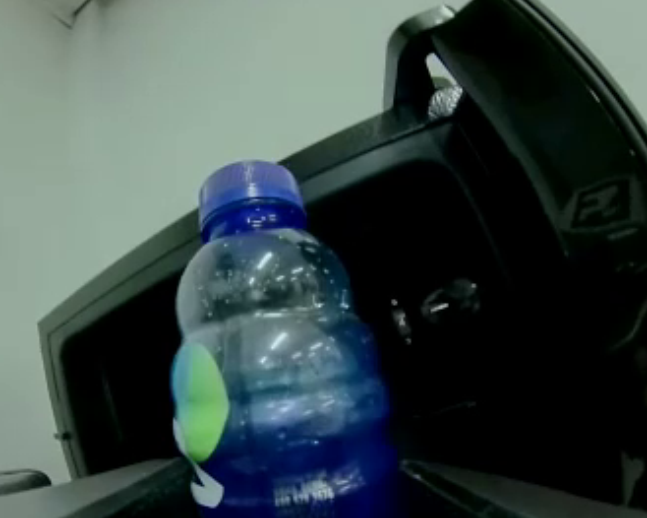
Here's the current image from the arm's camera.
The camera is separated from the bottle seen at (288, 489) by 2.1 inches.
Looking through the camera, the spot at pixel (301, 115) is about 24.0 inches away.
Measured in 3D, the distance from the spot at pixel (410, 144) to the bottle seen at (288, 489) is 5.8 inches.
